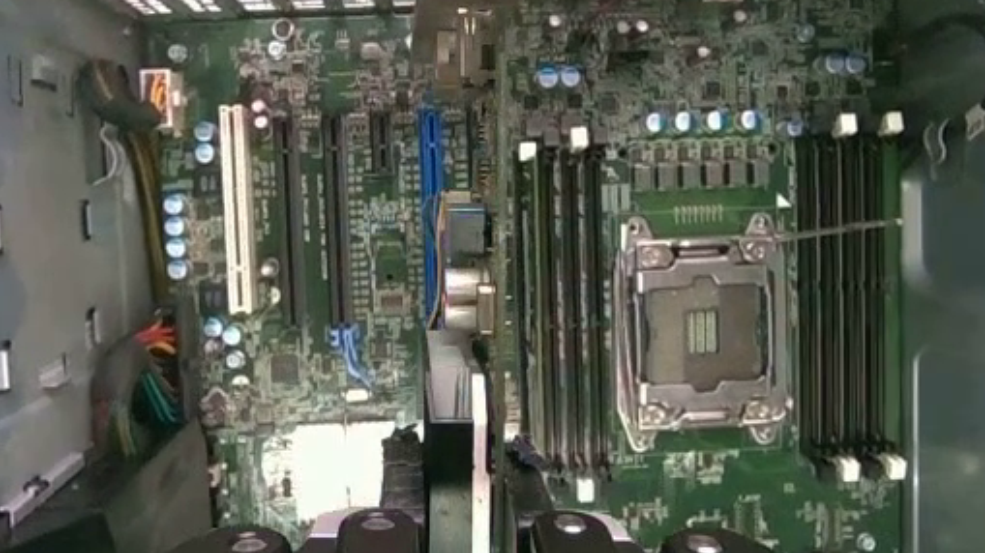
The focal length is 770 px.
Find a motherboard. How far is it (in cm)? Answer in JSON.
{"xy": [672, 151], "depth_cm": 32.9}
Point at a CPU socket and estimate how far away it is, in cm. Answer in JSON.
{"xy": [699, 320], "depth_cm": 33.1}
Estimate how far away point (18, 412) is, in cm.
21.4
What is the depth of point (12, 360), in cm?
21.2
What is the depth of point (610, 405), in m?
0.332
